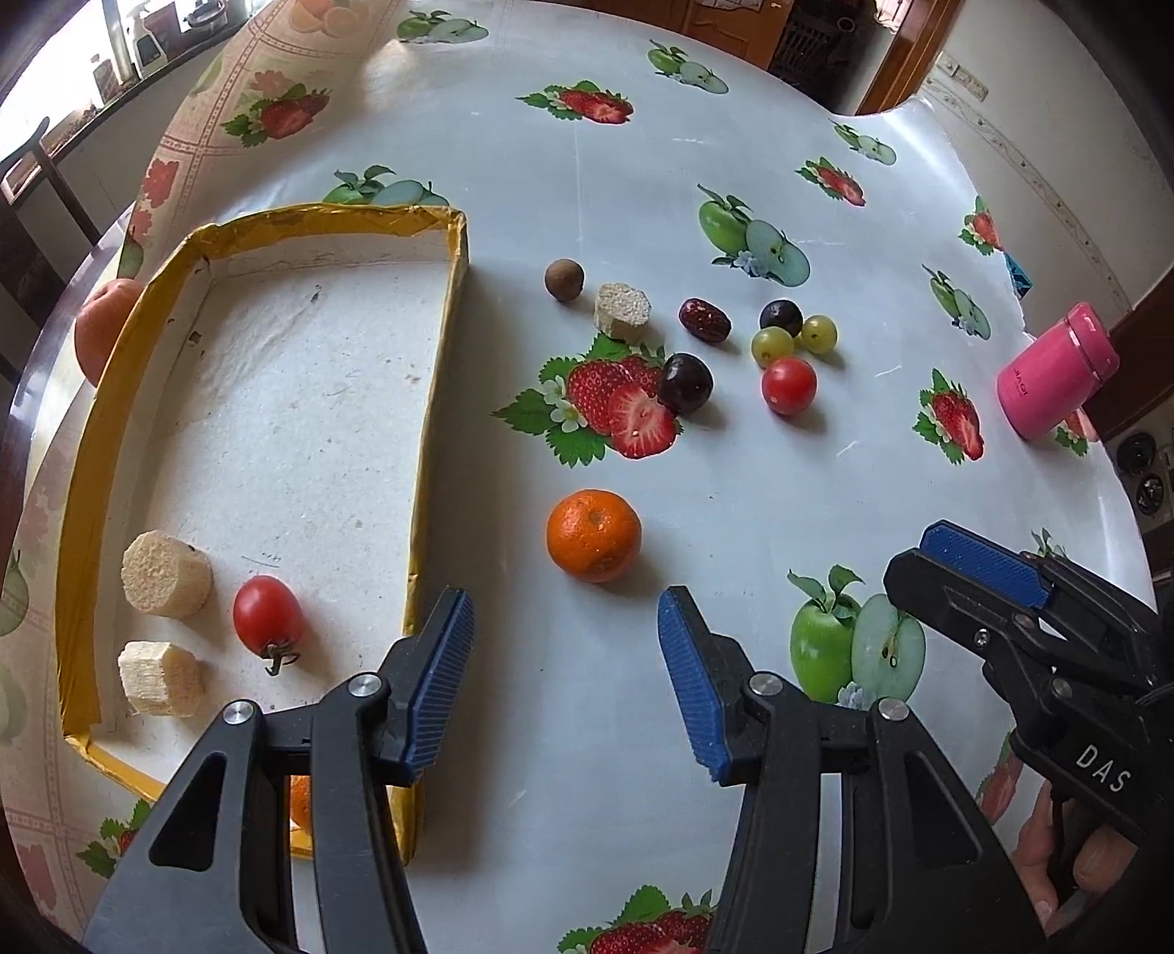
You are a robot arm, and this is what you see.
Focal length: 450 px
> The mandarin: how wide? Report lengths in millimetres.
36
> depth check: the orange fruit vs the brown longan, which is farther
brown longan
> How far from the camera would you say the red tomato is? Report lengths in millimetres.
137
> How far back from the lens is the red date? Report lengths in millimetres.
223
